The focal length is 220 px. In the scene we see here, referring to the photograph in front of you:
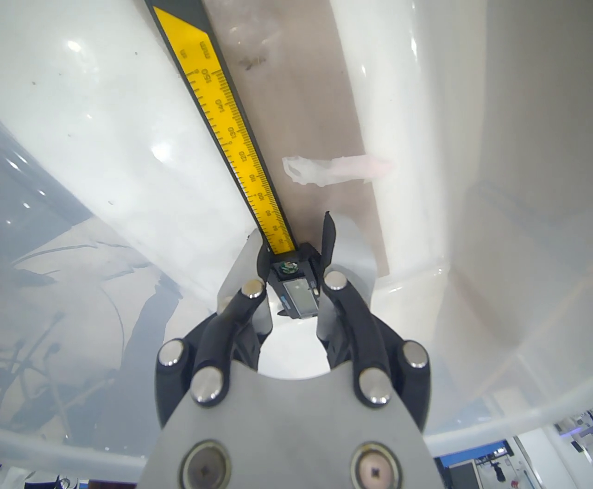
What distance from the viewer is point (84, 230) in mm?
111

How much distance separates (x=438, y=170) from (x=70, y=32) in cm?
15.3

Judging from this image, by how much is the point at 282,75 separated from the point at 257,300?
82mm

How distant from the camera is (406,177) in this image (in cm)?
10.6

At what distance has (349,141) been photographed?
94 millimetres

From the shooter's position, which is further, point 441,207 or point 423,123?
point 441,207

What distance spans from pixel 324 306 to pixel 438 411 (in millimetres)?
112

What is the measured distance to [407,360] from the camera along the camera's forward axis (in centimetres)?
6.6

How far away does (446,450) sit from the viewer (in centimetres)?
10.9

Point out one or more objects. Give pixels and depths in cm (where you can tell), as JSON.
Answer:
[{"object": "flat brown sheet", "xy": [314, 115], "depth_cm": 8.6}, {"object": "clear plastic bin", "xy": [417, 92]}, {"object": "yellow scale", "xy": [230, 138], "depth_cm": 8.4}]

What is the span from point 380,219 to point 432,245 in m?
0.047

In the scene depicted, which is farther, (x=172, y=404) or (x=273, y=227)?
(x=273, y=227)

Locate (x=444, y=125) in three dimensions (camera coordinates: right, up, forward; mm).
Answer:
(63, 46, 92)

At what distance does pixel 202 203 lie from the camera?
0.108 meters

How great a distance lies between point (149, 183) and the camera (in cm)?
10.0

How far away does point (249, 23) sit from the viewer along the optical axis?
0.220 feet

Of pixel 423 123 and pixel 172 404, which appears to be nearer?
pixel 172 404

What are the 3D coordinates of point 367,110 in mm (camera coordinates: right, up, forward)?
(29, 49, 87)
